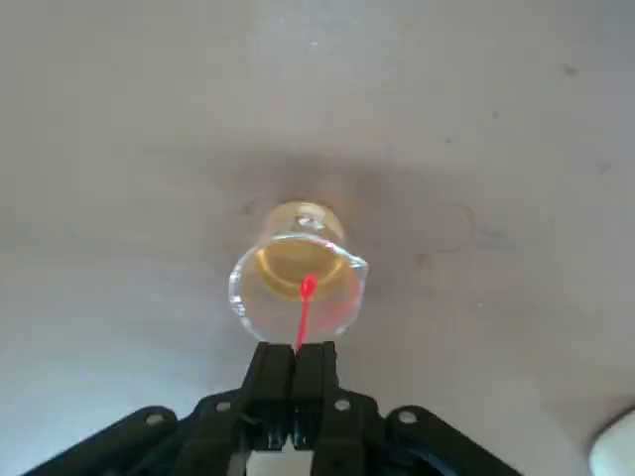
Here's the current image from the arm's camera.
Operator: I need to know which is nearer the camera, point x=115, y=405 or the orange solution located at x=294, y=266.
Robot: the orange solution located at x=294, y=266
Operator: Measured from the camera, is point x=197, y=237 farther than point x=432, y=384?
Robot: nope
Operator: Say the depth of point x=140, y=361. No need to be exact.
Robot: approx. 36 centimeters
